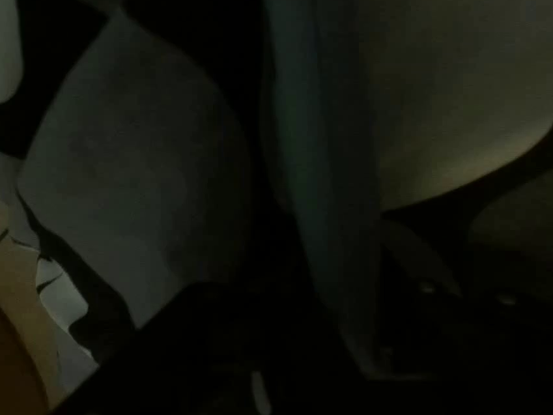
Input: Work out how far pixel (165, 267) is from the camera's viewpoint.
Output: 13.6 cm.
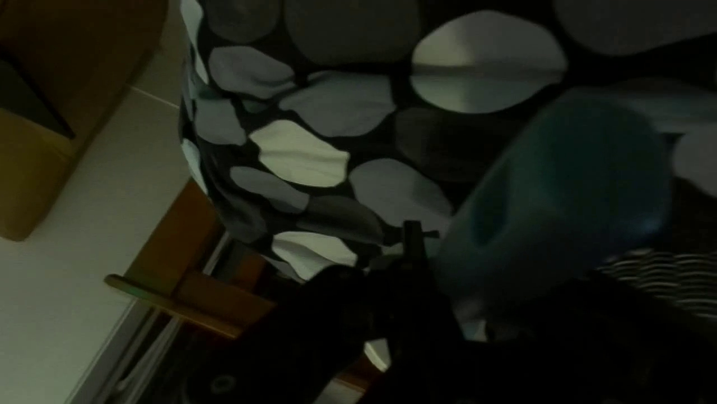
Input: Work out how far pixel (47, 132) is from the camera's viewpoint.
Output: 124.7 cm.
